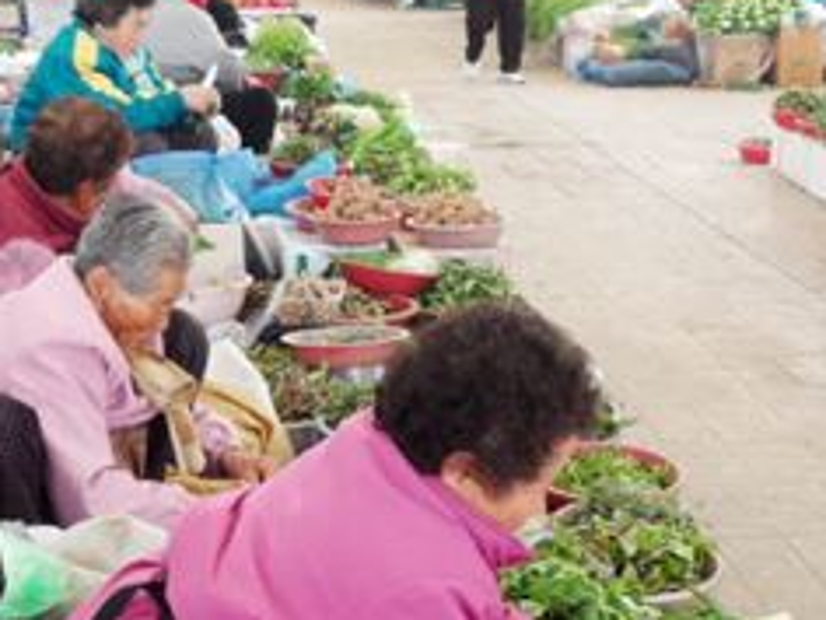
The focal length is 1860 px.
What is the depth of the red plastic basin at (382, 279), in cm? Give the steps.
Endpoints: (339, 266), (433, 283)
Real span ≈ 36.4 cm
Apparent span = √((433 - 339)² + (283 - 266)²) = 96 px
Depth = focal length × real span / apparent span = 1860 × 36.4 / 96 = 705.2 cm
